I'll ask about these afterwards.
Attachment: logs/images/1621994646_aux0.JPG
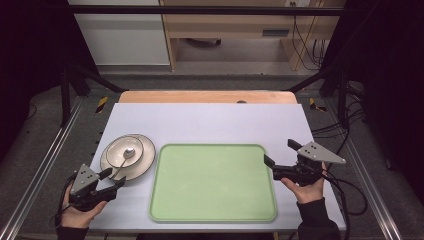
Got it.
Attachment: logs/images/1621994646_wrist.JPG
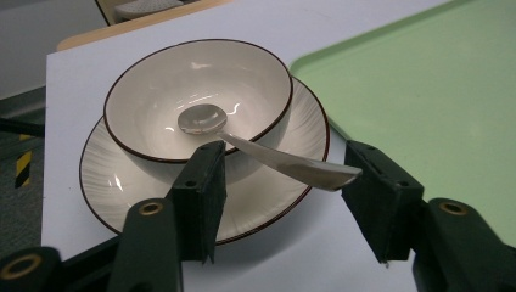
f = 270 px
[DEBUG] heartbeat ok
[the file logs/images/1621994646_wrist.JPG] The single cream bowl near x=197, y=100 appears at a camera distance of twenty centimetres.
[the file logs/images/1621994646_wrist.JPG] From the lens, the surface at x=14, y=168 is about one hundred four centimetres away.
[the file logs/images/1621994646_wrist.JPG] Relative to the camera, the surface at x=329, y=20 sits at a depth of thirty-six centimetres.
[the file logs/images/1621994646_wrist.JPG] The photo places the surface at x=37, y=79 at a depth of one hundred nineteen centimetres.
